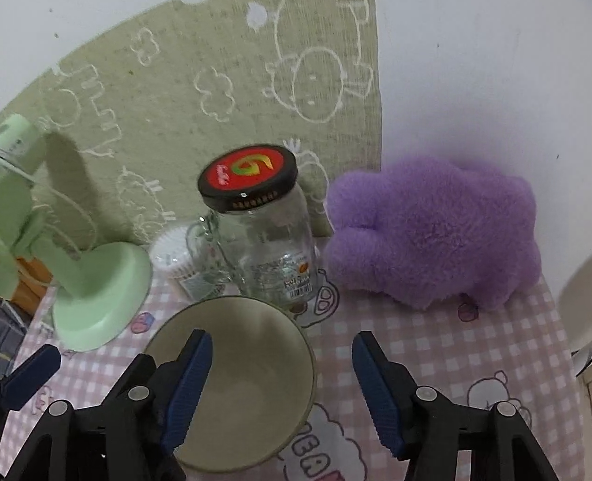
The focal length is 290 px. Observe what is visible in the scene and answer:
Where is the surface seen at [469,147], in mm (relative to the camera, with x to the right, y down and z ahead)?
(177, -97, 245)

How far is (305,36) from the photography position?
0.636 ft

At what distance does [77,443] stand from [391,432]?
92 millimetres

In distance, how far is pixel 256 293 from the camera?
247mm

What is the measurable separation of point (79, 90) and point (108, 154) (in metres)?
0.090

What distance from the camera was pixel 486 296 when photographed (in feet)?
0.737

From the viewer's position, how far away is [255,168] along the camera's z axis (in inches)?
7.60

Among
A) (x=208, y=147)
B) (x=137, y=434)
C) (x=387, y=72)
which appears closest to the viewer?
(x=137, y=434)

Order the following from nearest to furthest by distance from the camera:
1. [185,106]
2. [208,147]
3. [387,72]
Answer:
[387,72] < [185,106] < [208,147]

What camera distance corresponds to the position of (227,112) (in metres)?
0.247

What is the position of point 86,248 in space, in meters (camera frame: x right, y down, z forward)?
(-0.355, 0.007, 0.398)

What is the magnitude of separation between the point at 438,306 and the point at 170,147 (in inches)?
12.40

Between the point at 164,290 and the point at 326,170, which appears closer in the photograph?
the point at 326,170

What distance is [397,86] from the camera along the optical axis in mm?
216

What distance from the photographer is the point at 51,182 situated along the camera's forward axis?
0.988 ft

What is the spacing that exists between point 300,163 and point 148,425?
26.1 centimetres

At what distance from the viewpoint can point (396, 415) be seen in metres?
0.067

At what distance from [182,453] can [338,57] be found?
0.309 meters

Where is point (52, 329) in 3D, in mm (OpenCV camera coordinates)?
(-341, 118, 283)

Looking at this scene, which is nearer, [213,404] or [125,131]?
[213,404]

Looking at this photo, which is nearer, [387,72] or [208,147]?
[387,72]

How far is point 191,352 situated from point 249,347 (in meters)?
0.116

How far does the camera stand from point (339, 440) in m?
0.181
